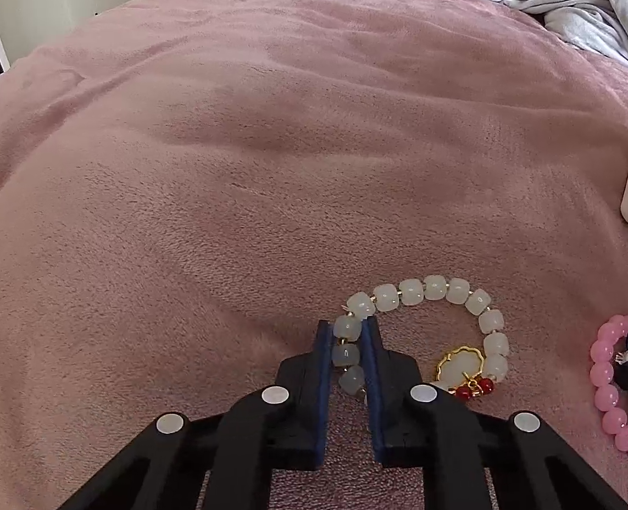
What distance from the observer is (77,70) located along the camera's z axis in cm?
21.7

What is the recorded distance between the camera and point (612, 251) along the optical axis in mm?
137

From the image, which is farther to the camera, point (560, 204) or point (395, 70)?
point (395, 70)

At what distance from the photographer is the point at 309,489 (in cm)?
8.5

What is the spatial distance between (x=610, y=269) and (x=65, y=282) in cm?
26.8

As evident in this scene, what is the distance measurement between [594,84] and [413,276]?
38.6 centimetres

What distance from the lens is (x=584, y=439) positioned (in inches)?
3.39

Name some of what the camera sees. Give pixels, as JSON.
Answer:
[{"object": "white bead bracelet", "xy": [438, 292]}, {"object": "pink bracelet", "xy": [606, 395]}]

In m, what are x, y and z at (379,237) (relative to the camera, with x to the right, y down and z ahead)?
(0.028, -0.007, 0.141)

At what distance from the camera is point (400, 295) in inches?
4.89

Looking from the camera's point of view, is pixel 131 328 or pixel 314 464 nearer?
pixel 314 464

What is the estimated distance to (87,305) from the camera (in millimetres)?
112

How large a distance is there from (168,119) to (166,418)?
0.560 ft

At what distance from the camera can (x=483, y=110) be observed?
215 millimetres

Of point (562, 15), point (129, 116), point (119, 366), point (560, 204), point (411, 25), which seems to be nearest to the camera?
point (119, 366)

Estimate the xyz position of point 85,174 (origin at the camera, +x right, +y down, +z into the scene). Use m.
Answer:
(-0.127, -0.043, 0.152)

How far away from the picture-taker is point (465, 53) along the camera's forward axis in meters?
0.284

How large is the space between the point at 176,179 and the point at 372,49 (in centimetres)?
22.3
